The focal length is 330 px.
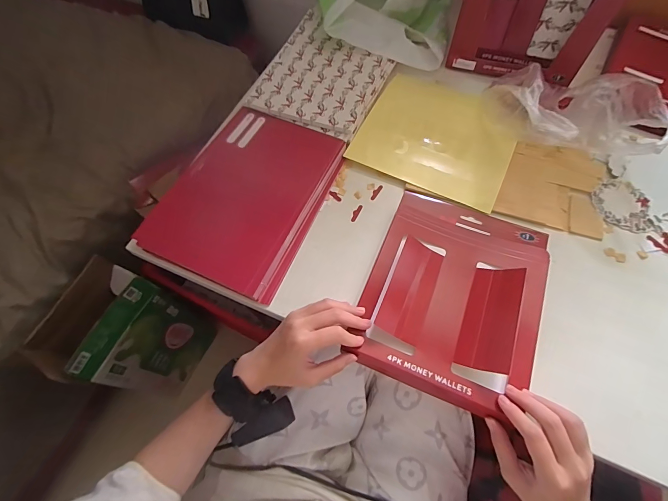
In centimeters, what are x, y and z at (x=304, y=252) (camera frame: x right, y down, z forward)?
(-3.9, 0.3, 43.8)

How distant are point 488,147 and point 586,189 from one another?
5.61 inches

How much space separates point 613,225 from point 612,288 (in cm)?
8.8

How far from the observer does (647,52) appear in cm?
55.8

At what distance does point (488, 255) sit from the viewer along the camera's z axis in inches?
16.68

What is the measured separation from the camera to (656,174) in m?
0.459

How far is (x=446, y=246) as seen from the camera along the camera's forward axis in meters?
0.434

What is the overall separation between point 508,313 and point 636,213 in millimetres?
245

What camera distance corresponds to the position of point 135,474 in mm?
351

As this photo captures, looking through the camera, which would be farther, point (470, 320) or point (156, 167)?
point (156, 167)

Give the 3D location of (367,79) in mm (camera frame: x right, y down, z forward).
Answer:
(53, -272, 527)

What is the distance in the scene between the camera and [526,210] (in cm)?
44.8

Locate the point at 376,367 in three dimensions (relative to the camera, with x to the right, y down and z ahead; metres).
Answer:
(0.047, 0.129, 0.367)

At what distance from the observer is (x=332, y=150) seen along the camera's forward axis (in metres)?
0.479

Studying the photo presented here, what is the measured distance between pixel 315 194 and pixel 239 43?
70.6cm

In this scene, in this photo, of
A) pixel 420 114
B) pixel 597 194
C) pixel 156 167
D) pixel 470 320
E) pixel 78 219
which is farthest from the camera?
pixel 156 167

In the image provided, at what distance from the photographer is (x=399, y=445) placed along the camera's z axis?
1.288 feet

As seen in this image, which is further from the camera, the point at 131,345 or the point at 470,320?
the point at 131,345

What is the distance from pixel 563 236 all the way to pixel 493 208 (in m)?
0.093

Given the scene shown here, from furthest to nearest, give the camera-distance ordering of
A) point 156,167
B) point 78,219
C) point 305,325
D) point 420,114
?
1. point 156,167
2. point 78,219
3. point 420,114
4. point 305,325

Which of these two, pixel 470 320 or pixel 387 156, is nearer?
pixel 470 320

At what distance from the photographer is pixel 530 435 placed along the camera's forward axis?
304 mm

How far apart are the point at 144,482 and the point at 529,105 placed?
0.602 metres
